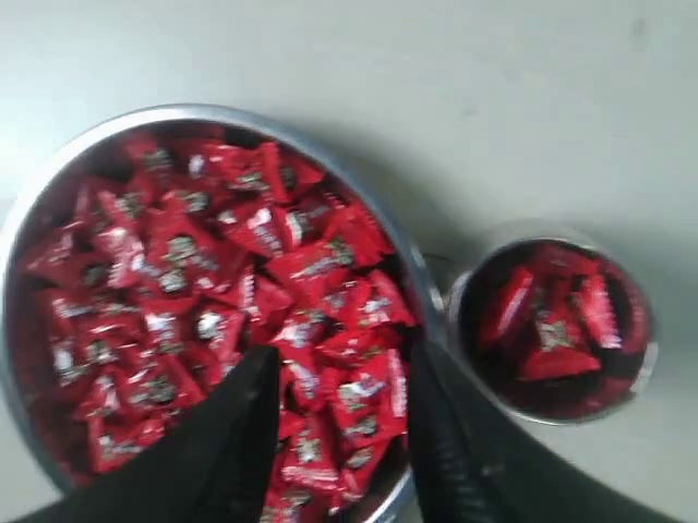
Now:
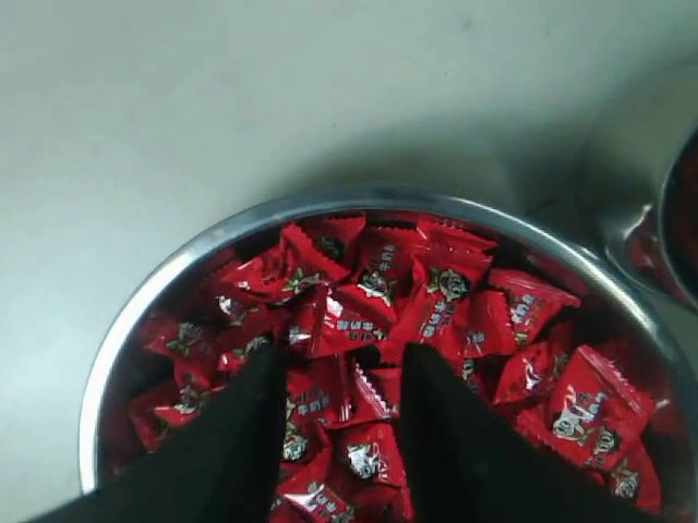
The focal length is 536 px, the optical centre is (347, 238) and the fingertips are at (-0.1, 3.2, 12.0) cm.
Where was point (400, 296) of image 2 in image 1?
[309, 240]
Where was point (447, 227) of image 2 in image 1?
[368, 219]
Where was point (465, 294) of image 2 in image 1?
[346, 265]
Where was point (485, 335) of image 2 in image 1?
[343, 305]
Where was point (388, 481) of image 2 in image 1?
[215, 351]
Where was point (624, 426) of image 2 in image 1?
[385, 424]
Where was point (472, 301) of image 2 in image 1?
[349, 275]
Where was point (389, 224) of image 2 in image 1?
[337, 196]
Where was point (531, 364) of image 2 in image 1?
[355, 339]
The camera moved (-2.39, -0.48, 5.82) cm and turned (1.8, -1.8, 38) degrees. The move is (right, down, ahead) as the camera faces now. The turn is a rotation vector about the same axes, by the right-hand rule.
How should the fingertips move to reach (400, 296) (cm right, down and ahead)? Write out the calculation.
Match in image 1: (309, 240)
Lens distortion: small
Without the rotation = (309, 240) rotated by (-1.8, 1.8, -38) degrees = (339, 273)
Parallax in x = 339 - 400 = -61 px
Pixels from centre = 339 - 347 = -8 px
Depth = (focal length · move right - pixels from centre · move ahead) / parallax = (536 · (-2.39) - (-8) · 5.82) / (-61) = (-1281.04 - (-46.56)) / (-61) = -1234.48 / (-61) = 20.2 cm
Right of the camera = (x - centre x) · depth / focal length = (400 - 347) · 20.2 / 536 = 2.0 cm
Down from the camera = (y - centre y) · depth / focal length = (296 - 238) · 20.2 / 536 = 2.2 cm
From the fingertips = (right, down, depth) - fingertips = (2.0, 2.2, 20.2) - (-0.1, 3.2, 12.0) = (2.1, -1.0, 8.2) cm
Would closing now pinch that exact spot? no
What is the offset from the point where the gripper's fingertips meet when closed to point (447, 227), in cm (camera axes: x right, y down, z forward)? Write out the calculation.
Match in image 1: (368, 219)
Lens distortion: small
Without the rotation = (368, 219) rotated by (-1.8, 1.8, -38) degrees = (373, 220)
Parallax in x = 373 - 447 = -74 px
Pixels from centre = 373 - 347 = 26 px
Depth = (focal length · move right - pixels from centre · move ahead) / parallax = (536 · (-2.39) - 26 · 5.82) / (-74) = (-1281.04 - 151.32) / (-74) = -1432.36 / (-74) = 19.4 cm
Right of the camera = (x - centre x) · depth / focal length = (447 - 347) · 19.4 / 536 = 3.6 cm
Down from the camera = (y - centre y) · depth / focal length = (227 - 238) · 19.4 / 536 = -0.4 cm
From the fingertips = (right, down, depth) - fingertips = (3.6, -0.4, 19.4) - (-0.1, 3.2, 12.0) = (3.7, -3.6, 7.4) cm
Would closing now pinch that exact spot? no
